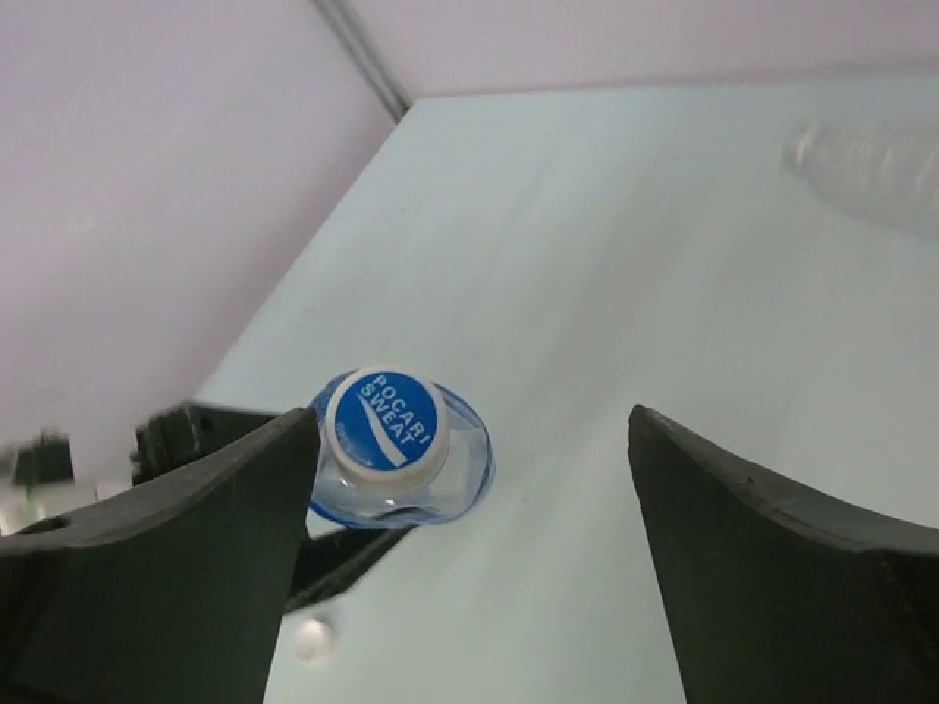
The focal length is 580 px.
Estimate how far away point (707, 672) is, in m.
0.10
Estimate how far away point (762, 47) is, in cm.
54.1
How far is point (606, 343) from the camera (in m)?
0.48
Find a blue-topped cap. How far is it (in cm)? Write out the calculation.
Pixel: (386, 417)
Opposite edges: (324, 427), (448, 427)
Apparent span = 448 − 324 = 124 px
Real span ≈ 3.2 cm
Depth = focal length × real span ÷ apparent span = 580 × 3.2 ÷ 124 = 15.0 cm
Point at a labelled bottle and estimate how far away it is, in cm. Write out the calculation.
Pixel: (875, 172)
Opposite edges: (860, 219), (862, 128)
Apparent span = √((862 − 860)² + (219 − 128)²) = 91 px
Real span ≈ 7.1 cm
Depth = focal length × real span ÷ apparent span = 580 × 7.1 ÷ 91 = 45.3 cm
